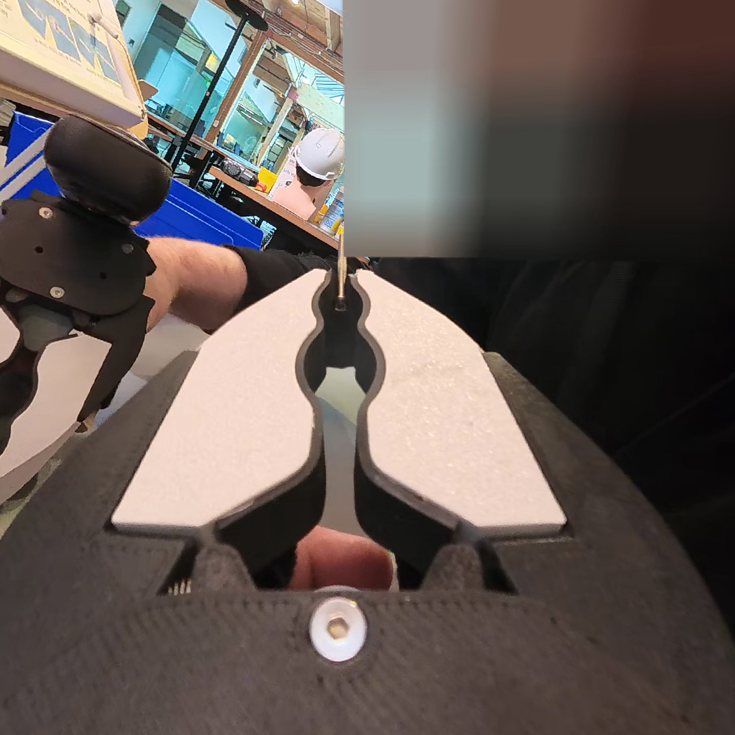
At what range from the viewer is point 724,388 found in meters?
0.23

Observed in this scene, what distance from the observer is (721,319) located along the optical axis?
0.805 ft

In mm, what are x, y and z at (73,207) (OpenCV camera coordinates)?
(-153, -84, 219)

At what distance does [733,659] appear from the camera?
2.27 inches

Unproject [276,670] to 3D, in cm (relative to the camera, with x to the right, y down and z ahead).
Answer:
(-0.9, 3.0, 5.0)

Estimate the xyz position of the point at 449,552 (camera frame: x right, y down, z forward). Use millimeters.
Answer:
(10, 23, 64)

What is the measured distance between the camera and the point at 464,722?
4.8cm

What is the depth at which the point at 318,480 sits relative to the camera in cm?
7.7

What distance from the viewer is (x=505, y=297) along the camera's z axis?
0.38 metres

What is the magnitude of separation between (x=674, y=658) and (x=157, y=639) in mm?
56

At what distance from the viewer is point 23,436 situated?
201 millimetres

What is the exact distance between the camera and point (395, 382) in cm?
8.8

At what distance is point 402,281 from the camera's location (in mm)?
423
